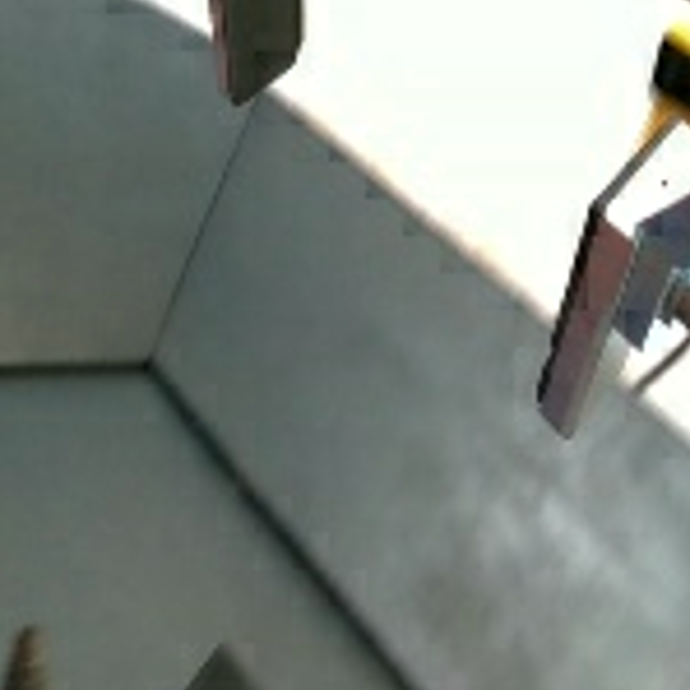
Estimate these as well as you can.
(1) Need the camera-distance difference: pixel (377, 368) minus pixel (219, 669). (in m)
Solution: From the camera, pixel (377, 368) is more distant than pixel (219, 669) by 0.190m.
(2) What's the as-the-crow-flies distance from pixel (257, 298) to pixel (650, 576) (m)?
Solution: From pixel (257, 298) to pixel (650, 576) it is 0.288m.
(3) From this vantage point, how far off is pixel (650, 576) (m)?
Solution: The photo places pixel (650, 576) at a depth of 0.401m.
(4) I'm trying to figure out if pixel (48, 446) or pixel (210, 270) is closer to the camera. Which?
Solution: For pixel (48, 446) versus pixel (210, 270), closer to the camera is pixel (48, 446).
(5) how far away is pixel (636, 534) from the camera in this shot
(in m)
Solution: The range from the camera to pixel (636, 534) is 0.413m.
